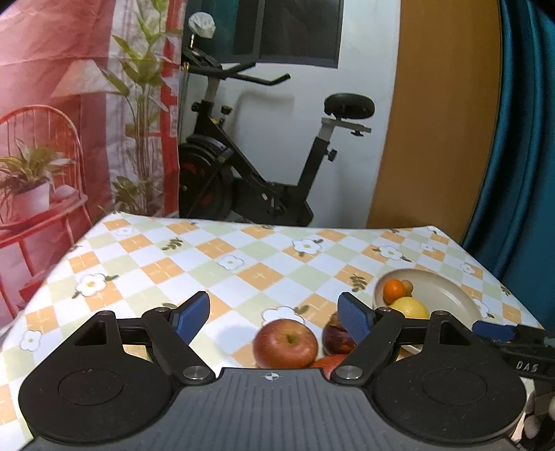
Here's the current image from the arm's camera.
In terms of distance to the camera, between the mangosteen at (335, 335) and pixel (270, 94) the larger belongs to pixel (270, 94).
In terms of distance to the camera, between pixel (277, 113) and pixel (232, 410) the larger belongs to pixel (277, 113).
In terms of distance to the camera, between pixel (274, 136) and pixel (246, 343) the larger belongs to pixel (274, 136).
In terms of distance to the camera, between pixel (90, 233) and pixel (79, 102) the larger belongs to pixel (79, 102).
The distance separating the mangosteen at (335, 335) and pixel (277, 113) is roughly 48.8 inches.
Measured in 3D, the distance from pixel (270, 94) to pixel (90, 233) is 44.1 inches.
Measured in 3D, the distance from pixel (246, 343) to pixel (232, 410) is 9.9 inches.
